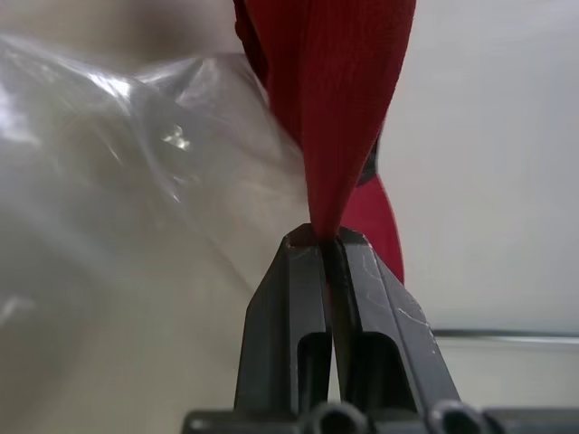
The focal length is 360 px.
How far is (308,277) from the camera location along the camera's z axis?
71 mm

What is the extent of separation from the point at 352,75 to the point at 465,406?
0.206 ft

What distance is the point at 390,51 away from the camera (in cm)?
6.8

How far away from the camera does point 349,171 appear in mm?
78

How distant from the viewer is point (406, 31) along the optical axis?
0.225 ft

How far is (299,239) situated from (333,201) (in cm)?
1.2

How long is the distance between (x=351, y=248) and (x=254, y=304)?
0.079 ft

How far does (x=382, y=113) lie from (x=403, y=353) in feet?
0.150

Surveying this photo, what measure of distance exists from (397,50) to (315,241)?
4.3 cm

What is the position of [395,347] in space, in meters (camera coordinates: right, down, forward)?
(0.018, 0.022, 0.062)

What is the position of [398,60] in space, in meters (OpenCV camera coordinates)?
(0.021, -0.031, 0.070)

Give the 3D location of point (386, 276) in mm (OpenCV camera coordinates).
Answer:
(20, 12, 73)

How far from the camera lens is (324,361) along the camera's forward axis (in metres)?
0.065

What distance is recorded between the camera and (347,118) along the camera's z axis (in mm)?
74

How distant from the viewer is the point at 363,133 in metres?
0.073

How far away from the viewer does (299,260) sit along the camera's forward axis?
75 millimetres

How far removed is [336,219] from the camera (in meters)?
0.083

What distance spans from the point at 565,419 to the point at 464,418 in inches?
0.67
